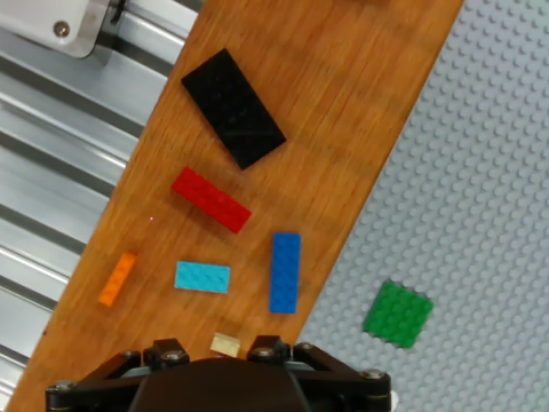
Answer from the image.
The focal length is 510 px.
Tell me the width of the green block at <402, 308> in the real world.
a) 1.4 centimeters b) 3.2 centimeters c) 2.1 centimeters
b) 3.2 centimeters
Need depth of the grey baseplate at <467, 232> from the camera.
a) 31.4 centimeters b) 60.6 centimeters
a) 31.4 centimeters
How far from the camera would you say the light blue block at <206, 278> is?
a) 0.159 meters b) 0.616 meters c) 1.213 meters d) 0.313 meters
d) 0.313 meters
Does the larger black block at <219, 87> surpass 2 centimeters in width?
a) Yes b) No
a) Yes
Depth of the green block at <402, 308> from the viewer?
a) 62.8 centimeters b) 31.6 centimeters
b) 31.6 centimeters
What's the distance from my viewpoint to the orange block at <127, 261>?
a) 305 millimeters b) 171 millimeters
a) 305 millimeters
